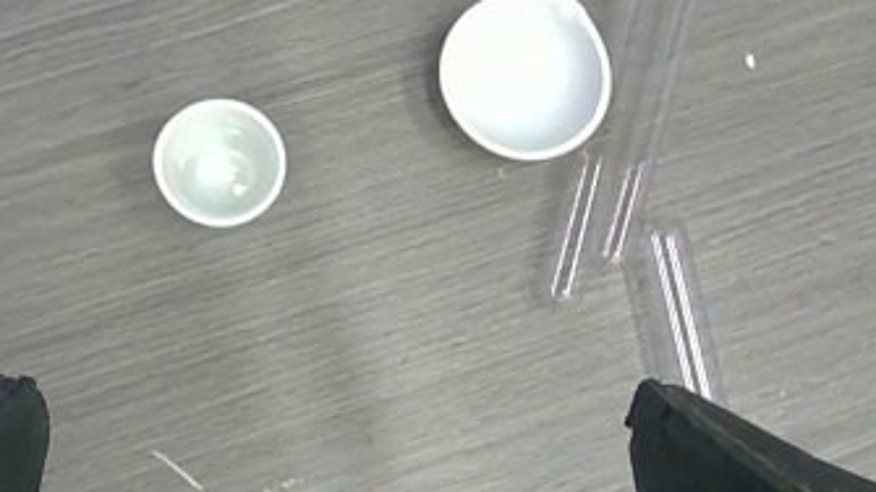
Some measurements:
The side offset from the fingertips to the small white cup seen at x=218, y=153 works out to 4.6 cm to the left.
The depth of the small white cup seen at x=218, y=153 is 37.6 cm.
